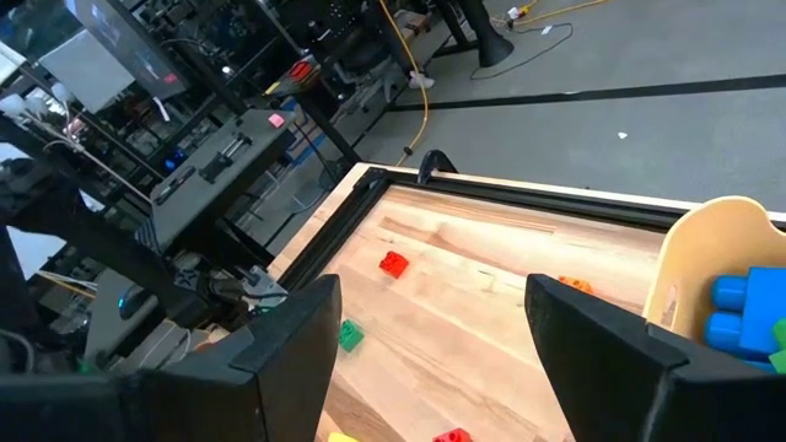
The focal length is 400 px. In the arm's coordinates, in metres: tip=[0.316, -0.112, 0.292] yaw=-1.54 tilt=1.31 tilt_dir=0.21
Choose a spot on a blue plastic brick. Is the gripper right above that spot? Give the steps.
Blue plastic brick: pixel (763, 298)
Where the gripper would land: below the picture
Offset right in the picture ~ 0.122 m
Offset up in the picture ~ 0.100 m
Picture right, in the arm's axes = (cos(yaw), sin(yaw)) = (cos(-1.54), sin(-1.54)) = (0.031, -1.000)
Picture up, in the arm's axes = (-sin(yaw), cos(yaw)) = (1.000, 0.031)
Move = offset right * picture right + offset up * picture up = 0.122 * (0.031, -1.000) + 0.100 * (1.000, 0.031) = (0.104, -0.119) m
New position = tip + move = (0.316, -0.112) + (0.104, -0.119) = (0.420, -0.231) m
Length of the move = sqrt(0.104**2 + (-0.119)**2) = 0.158 m
Lined up (within 0.02 m)? 0.158 >= 0.02, so no
